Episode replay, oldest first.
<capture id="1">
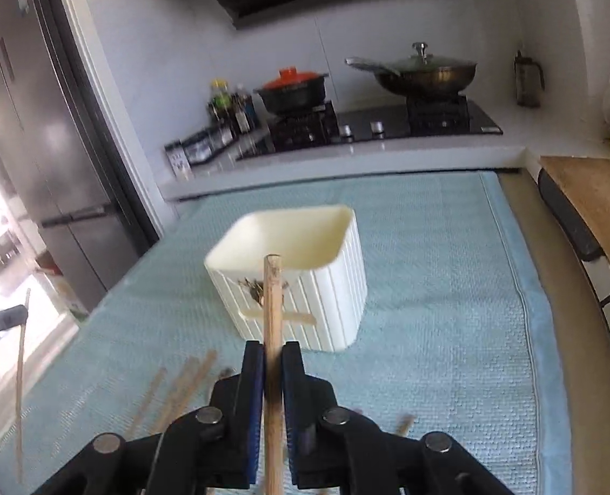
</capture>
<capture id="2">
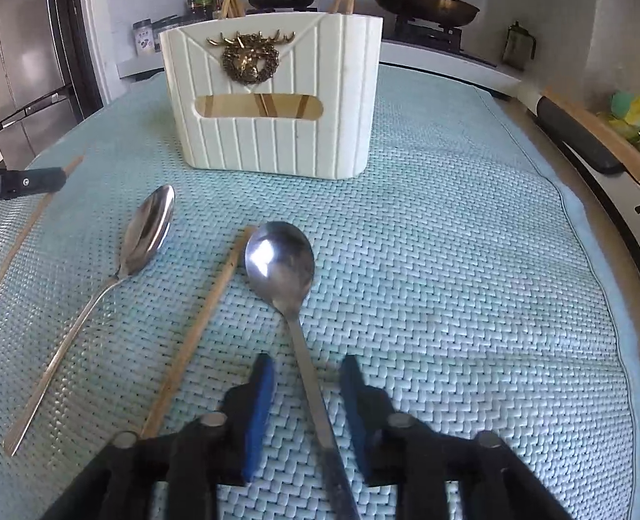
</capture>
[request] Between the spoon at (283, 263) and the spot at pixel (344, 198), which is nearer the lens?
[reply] The spoon at (283, 263).
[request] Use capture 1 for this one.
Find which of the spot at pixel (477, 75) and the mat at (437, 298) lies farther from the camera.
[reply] The spot at pixel (477, 75).
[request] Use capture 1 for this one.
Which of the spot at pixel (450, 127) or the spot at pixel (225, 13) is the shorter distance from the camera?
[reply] The spot at pixel (450, 127).
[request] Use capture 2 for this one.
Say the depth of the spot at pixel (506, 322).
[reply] 5.8 in.
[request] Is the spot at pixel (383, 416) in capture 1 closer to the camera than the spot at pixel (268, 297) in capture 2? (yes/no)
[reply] No.
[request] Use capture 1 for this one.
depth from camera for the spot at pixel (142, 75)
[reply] 34.7 in.
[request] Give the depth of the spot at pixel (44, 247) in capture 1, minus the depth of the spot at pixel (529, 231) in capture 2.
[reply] 72.5 in.
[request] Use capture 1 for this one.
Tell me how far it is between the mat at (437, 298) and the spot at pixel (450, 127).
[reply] 22.7 in.
